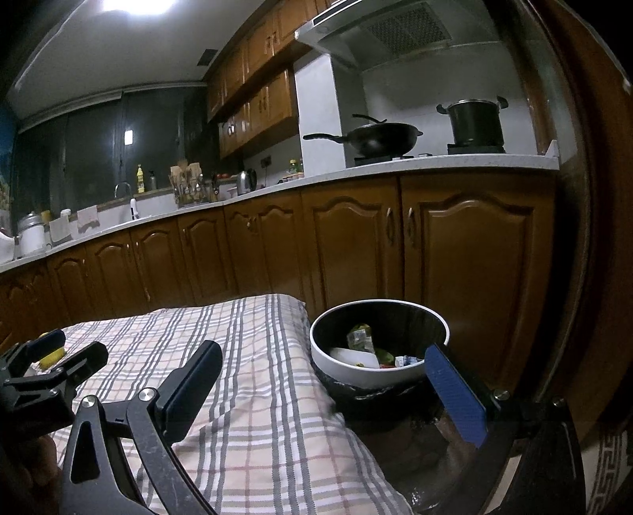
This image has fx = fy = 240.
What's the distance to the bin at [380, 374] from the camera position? 24.3 cm
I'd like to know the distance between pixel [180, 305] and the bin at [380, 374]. 161.9 cm
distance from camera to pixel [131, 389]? 25.4 cm
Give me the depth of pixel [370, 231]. 79.3 cm
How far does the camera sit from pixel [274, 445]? 18.4 cm
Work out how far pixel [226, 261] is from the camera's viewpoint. 170.2 cm
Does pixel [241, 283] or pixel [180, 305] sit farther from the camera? pixel [241, 283]
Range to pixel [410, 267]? 72.7 cm
